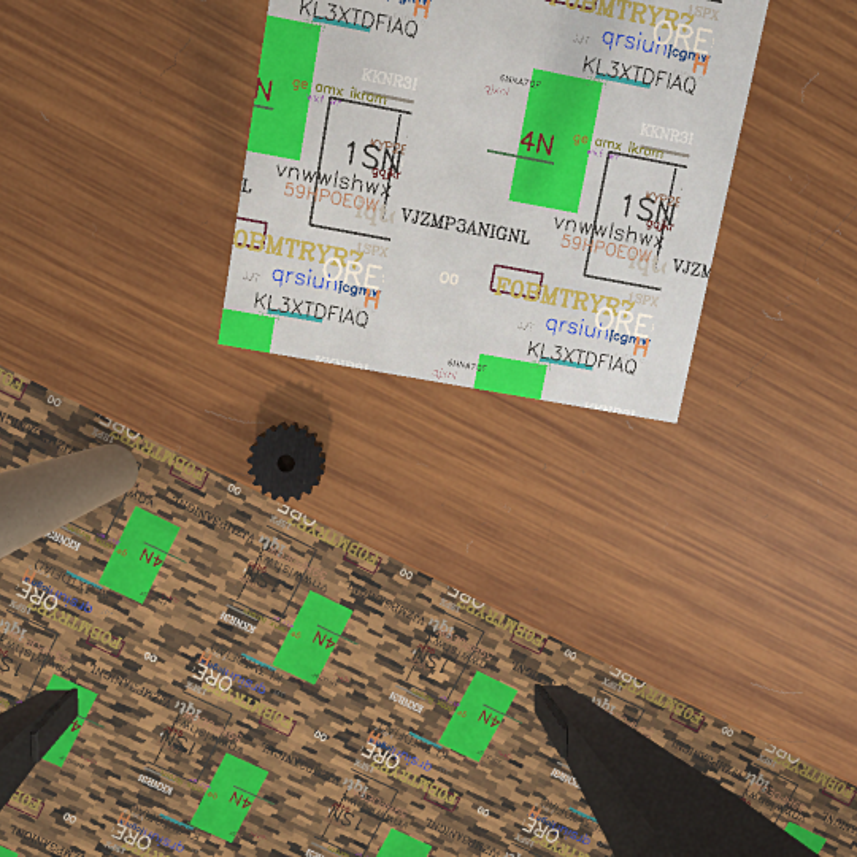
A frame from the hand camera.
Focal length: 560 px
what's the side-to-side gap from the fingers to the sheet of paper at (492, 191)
Right: 7.1 centimetres.
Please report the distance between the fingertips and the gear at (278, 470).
About 12.0 centimetres.
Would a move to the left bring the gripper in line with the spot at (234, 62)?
Yes.
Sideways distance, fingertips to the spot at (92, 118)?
Left: 9.9 centimetres.
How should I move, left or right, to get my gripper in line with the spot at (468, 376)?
Right.
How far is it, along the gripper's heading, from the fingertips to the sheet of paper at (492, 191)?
About 13.1 centimetres.
